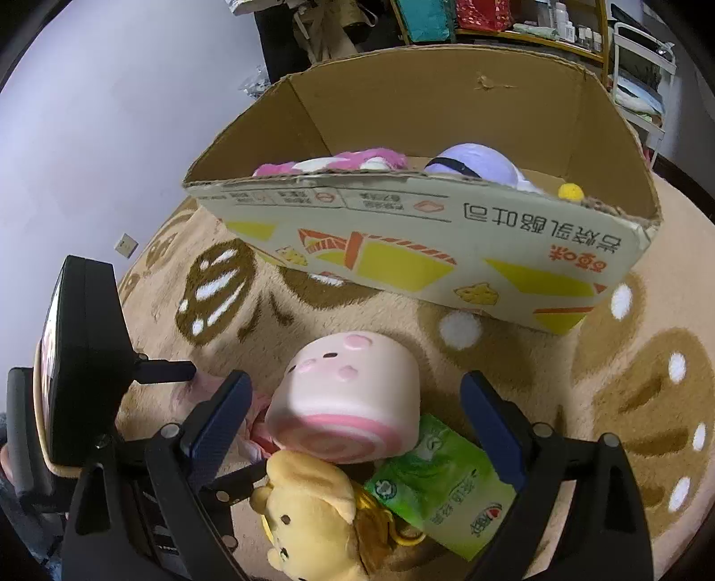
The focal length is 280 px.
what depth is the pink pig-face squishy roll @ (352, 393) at That's 10.6 centimetres.
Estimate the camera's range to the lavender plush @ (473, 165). I'd say 14.5 centimetres.
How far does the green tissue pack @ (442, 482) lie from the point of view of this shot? Around 10.4 centimetres.
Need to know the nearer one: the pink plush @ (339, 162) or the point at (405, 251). The point at (405, 251) sits closer.
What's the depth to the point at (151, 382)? Somewhere near 15.9 centimetres.
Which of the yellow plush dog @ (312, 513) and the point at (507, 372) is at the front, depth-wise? It looks like the yellow plush dog @ (312, 513) is nearer.
